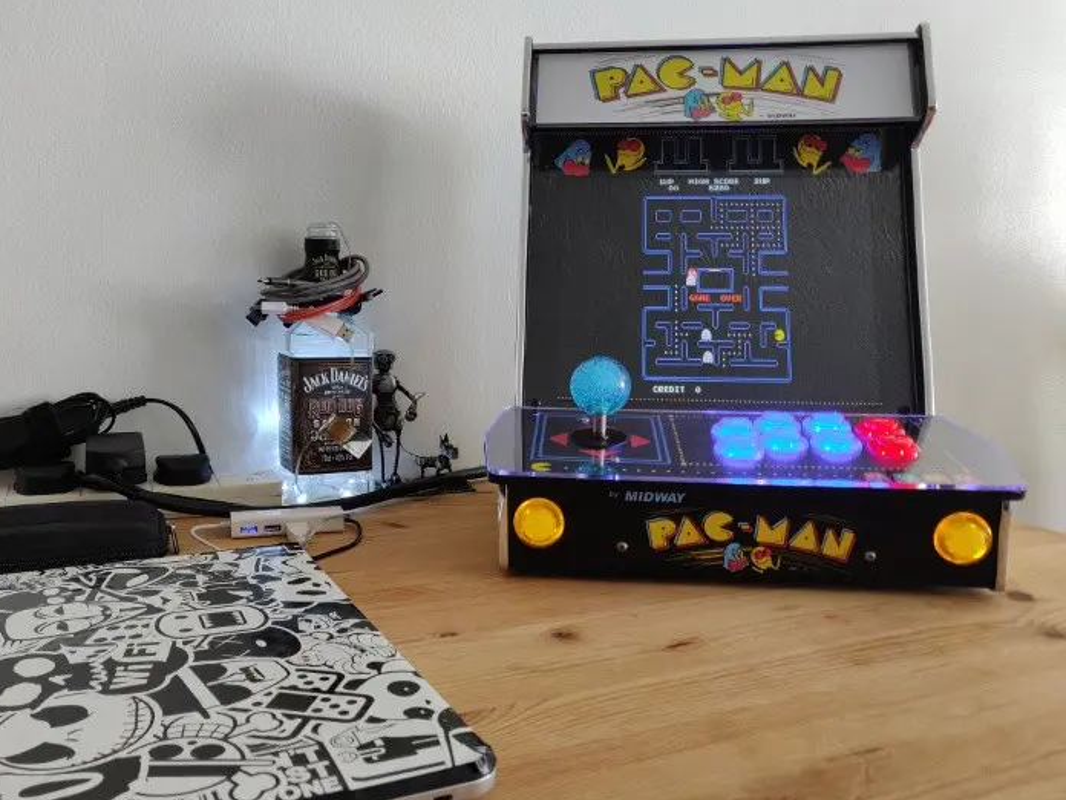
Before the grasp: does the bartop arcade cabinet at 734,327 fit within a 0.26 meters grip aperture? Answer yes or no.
no
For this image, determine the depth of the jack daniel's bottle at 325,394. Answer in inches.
The camera is 50.6 inches from the jack daniel's bottle at 325,394.
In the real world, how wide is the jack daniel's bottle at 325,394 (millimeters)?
The jack daniel's bottle at 325,394: about 81 millimeters.
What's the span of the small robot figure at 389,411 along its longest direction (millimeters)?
124 millimeters, roughly.
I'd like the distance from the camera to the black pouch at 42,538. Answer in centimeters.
Estimated at 108.1 centimeters.
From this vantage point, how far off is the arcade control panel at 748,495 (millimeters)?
The depth is 1071 millimeters.
